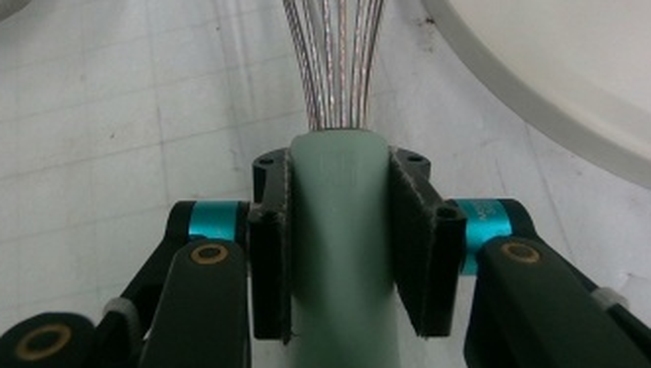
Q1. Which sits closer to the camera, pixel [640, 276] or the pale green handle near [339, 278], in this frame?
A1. The pale green handle near [339, 278]

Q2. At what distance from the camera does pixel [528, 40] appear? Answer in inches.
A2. 4.7in

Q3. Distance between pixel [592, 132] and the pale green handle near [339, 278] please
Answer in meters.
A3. 0.078m

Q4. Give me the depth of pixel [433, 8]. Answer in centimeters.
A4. 13.1cm

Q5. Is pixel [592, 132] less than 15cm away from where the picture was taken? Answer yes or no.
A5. Yes

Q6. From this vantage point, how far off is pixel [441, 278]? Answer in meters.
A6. 0.074m

